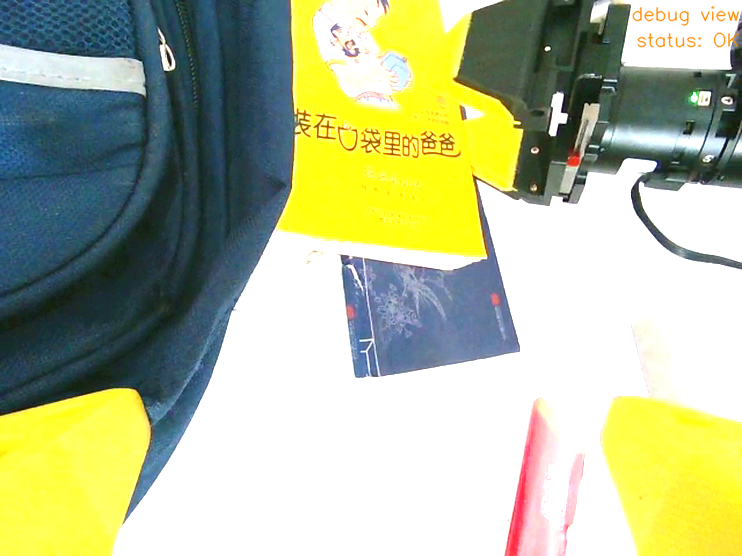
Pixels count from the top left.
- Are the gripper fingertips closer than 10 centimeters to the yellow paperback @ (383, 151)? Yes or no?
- no
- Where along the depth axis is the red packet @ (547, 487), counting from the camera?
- The range from the camera to the red packet @ (547, 487) is 32.0 centimeters.
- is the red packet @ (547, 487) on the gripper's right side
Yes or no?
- yes
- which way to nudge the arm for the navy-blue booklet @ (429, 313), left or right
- Compared with the jaws, the navy-blue booklet @ (429, 313) is off to the right.
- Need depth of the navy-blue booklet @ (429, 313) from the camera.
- Seen from the camera, the navy-blue booklet @ (429, 313) lies at a depth of 26.8 centimeters.
